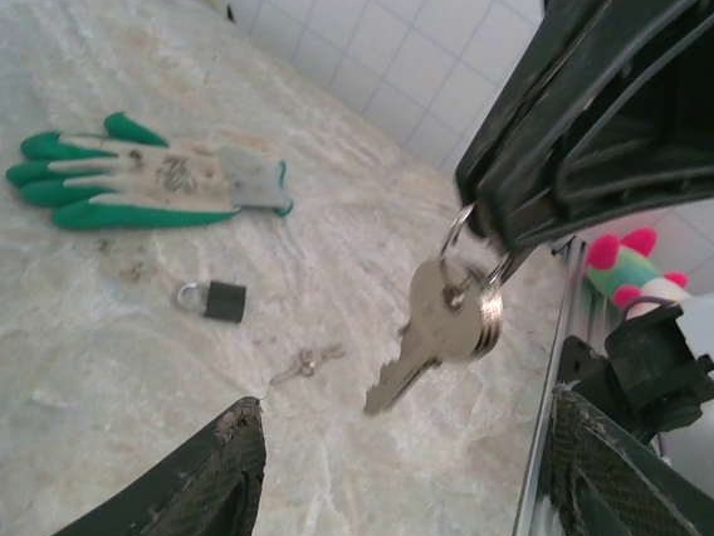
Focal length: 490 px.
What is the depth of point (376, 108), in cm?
74.7
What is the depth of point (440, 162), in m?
0.76
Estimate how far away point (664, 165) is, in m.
0.10
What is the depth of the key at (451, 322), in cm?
8.9
